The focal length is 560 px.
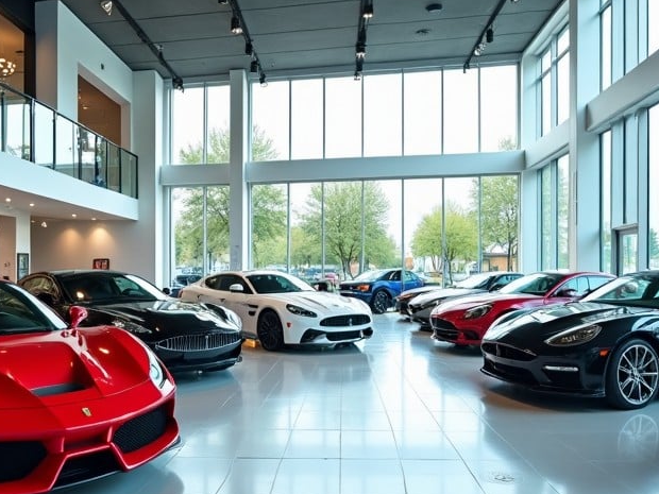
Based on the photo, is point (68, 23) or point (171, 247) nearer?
point (68, 23)

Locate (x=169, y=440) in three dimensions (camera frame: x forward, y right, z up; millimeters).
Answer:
(3183, -916, -1105)

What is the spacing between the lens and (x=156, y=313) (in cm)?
601

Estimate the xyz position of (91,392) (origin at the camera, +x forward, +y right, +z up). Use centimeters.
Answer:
(287, -123, -75)

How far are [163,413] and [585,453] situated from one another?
2774 millimetres

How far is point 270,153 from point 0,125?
33.1ft

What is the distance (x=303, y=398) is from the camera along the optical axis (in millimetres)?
5308

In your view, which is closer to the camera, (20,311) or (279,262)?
(20,311)

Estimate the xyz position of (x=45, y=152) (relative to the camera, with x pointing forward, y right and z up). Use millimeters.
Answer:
(11321, -5798, 1928)

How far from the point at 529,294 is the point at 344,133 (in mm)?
11774

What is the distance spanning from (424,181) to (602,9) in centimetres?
719

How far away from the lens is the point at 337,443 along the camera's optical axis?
3.99 m

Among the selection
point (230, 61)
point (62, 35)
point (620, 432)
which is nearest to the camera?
point (620, 432)

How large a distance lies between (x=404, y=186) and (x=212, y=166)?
6.48 metres

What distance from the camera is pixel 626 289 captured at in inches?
235

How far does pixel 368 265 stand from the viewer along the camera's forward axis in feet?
62.6

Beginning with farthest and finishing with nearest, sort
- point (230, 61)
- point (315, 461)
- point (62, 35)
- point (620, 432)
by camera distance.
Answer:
point (230, 61) → point (62, 35) → point (620, 432) → point (315, 461)

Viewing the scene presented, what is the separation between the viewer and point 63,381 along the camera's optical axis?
291 cm

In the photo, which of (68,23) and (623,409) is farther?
(68,23)

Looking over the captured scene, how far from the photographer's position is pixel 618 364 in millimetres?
4854

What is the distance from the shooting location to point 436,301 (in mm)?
11012

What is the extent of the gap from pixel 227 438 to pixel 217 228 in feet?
50.7

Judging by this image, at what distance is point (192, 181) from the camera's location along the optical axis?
18.5 meters
